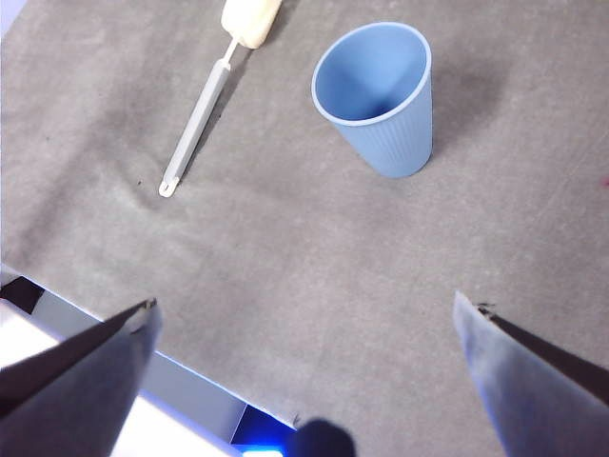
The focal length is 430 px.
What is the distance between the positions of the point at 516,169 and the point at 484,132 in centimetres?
4.3

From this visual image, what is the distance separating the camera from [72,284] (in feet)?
1.582

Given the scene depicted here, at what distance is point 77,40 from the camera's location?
2.145 feet

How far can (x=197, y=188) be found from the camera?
463mm

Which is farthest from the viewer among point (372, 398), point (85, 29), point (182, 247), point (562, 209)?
point (85, 29)

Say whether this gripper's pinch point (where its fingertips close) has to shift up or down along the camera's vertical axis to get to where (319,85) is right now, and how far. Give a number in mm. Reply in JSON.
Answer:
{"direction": "up", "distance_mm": 128}

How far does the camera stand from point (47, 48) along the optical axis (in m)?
0.682

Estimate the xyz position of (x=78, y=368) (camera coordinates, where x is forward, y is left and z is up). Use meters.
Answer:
(0.079, 0.043, -0.026)

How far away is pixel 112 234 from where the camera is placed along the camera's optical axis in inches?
19.11

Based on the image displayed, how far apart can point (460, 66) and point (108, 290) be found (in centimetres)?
41.7

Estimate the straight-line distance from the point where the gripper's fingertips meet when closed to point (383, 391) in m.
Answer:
0.055

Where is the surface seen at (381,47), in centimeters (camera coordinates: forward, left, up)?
(31.9, -5.1, 13.3)

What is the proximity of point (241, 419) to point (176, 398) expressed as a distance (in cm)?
2.2

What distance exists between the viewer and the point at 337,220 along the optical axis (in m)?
0.387

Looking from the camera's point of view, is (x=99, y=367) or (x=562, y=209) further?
(x=562, y=209)

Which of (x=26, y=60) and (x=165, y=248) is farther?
(x=26, y=60)

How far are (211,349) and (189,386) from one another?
327 millimetres

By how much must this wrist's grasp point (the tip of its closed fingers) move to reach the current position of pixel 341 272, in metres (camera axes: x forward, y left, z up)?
(0.234, -0.025, -0.013)

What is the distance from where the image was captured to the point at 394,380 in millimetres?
85

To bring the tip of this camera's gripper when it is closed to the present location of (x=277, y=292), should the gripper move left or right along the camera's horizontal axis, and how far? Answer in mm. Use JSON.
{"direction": "left", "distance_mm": 31}

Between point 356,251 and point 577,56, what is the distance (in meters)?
0.242

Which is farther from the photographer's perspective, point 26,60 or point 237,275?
point 26,60

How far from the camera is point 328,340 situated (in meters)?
0.353

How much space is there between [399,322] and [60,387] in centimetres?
28.8

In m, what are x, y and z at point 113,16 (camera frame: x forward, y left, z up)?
(0.637, 0.293, 0.312)

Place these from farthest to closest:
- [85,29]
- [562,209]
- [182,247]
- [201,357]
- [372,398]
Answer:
[85,29] → [182,247] → [201,357] → [562,209] → [372,398]

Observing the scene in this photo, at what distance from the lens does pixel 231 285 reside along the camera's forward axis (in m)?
0.405
